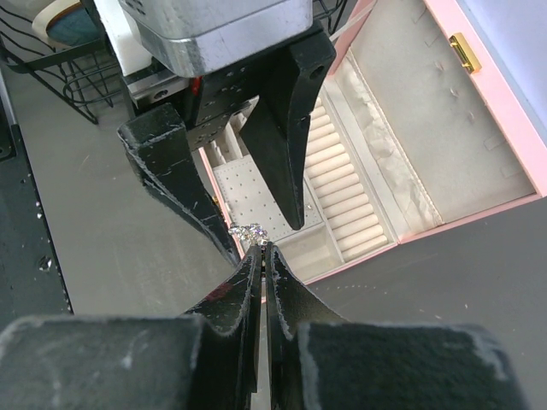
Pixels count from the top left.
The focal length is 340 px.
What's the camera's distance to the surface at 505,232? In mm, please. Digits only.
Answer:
467
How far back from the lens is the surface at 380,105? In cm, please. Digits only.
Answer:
36
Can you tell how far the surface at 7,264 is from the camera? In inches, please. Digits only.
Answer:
17
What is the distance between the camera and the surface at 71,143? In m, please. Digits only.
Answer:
0.47
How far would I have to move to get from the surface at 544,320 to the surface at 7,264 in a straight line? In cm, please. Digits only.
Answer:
71
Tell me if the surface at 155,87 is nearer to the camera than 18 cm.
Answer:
Yep.
